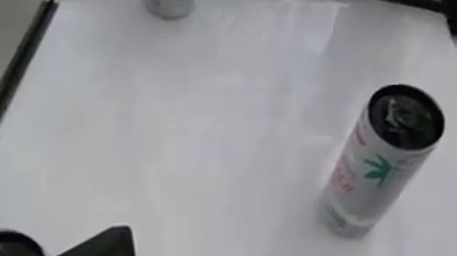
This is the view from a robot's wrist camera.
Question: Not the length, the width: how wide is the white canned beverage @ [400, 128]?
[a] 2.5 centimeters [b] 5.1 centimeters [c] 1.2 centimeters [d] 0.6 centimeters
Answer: b

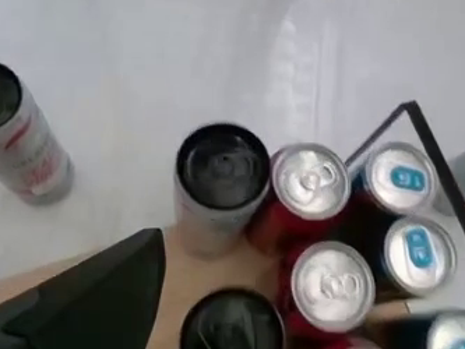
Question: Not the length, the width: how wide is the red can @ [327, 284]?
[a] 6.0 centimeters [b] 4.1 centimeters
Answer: a

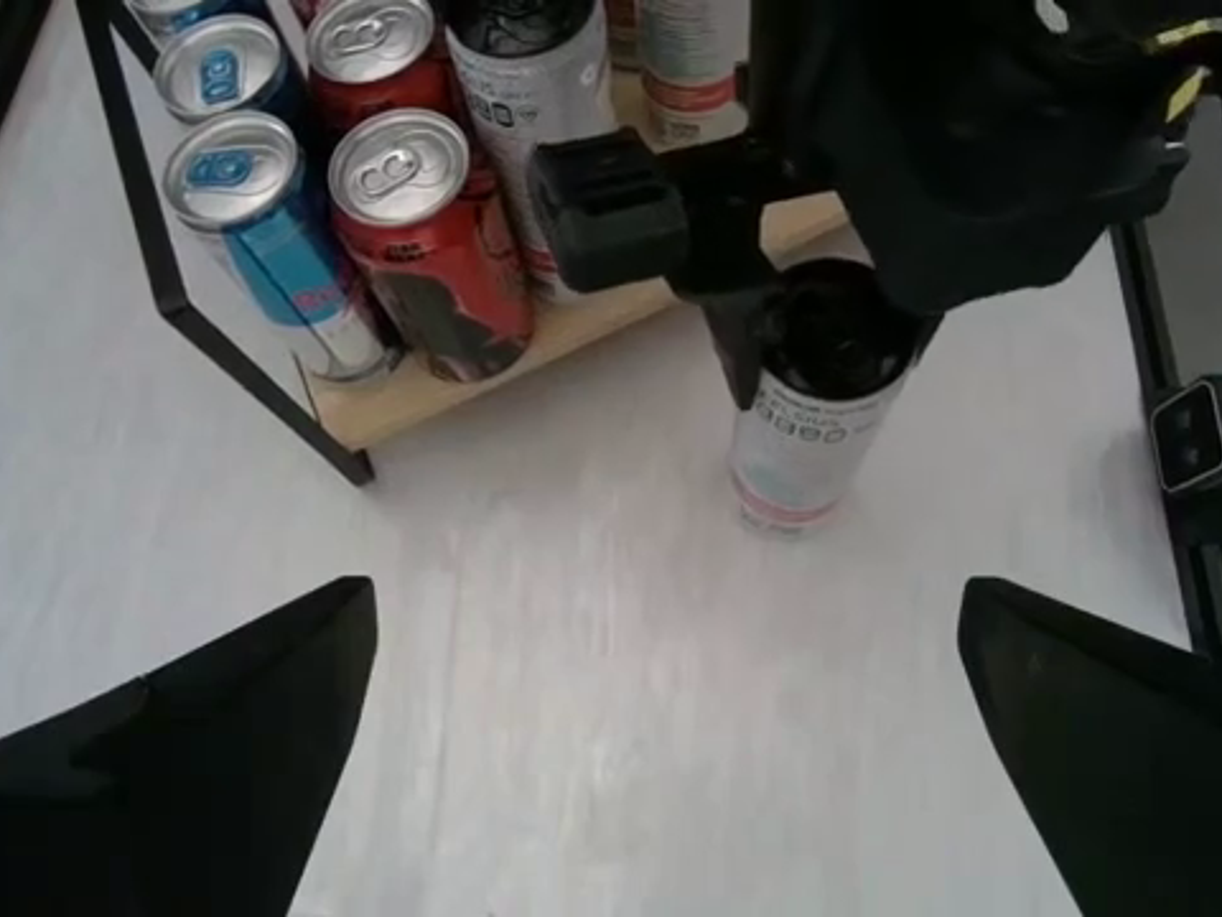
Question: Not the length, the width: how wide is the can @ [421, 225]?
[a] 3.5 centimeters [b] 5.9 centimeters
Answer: b

